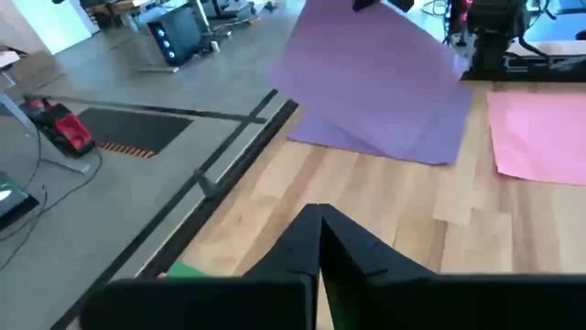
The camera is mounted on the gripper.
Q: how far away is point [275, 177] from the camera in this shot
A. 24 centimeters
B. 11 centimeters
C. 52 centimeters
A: C
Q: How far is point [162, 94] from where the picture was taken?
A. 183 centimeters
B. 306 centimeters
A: B
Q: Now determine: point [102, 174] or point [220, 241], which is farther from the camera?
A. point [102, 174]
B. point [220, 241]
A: A
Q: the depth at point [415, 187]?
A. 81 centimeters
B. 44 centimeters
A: B
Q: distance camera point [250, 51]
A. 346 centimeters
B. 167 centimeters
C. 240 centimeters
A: A
